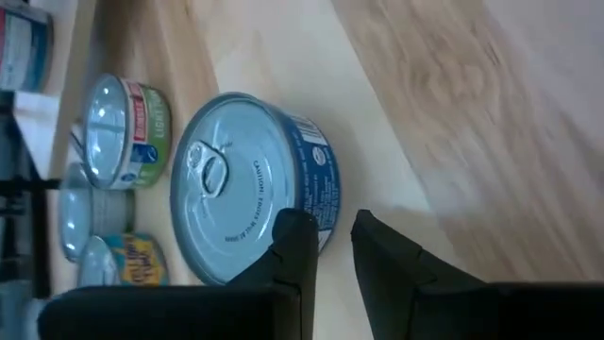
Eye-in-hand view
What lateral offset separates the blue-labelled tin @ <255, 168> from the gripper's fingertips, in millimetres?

left 30 millimetres

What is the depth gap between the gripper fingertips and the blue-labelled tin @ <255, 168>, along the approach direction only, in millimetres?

18 millimetres

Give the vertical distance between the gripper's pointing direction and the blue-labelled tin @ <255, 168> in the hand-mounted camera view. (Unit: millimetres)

up 16 millimetres

